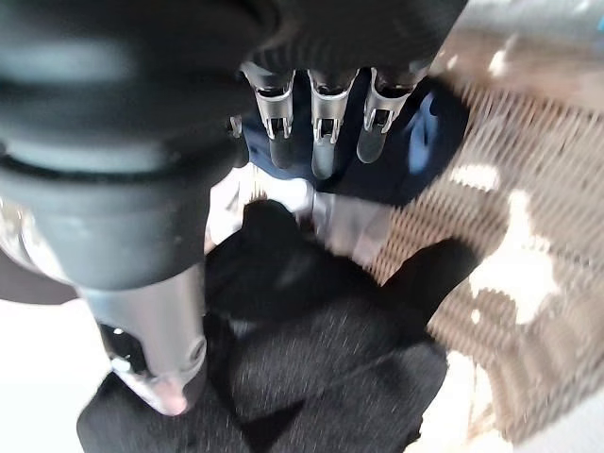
Question: closer to camera: the spot at <355, 25> or the spot at <192, 367>?
Answer: The spot at <355, 25>

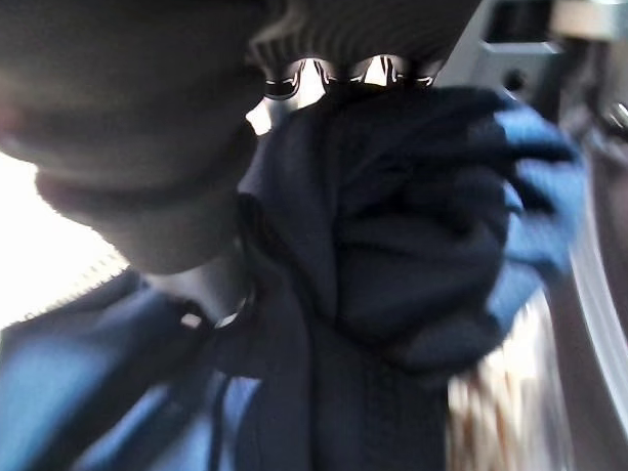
Question: closer to camera: the spot at <345, 409> or the spot at <591, 444>?
Answer: The spot at <345, 409>

